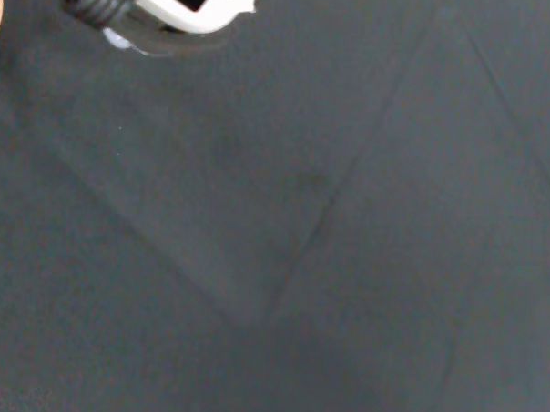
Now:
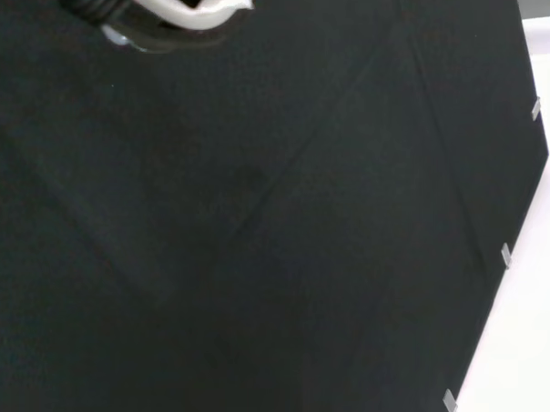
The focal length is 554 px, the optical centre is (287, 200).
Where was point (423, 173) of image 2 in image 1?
[497, 154]
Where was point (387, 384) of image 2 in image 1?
[497, 380]
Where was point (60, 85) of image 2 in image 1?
[118, 116]
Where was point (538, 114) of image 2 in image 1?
out of view
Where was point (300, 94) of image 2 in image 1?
[351, 91]
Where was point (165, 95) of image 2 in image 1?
[217, 112]
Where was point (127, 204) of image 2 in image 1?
[198, 222]
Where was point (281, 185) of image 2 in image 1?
[347, 186]
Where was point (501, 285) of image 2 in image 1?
out of view
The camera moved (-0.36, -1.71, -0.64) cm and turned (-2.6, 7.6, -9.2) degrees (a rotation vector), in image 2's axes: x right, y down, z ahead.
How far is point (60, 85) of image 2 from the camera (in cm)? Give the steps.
In image 1: (118, 116)
Lens distortion: small
With the camera's turn undone = (118, 116) rotated by (2.6, -7.6, 9.2) degrees = (51, 52)
Parallax in y = 52 - 85 = -33 px
Pixels from centre = 52 - 200 = -148 px
Depth = (focal length × move down - pixels from centre × move ahead) / parallax = (554 × (-1.71) - (-148) × (-0.64)) / (-33) = (-947.34 - 94.72) / (-33) = -1042.06 / (-33) = 31.6 cm
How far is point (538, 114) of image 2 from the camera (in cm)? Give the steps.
In image 1: out of view, so can't triangulate
Depth ≈ 98.8 cm
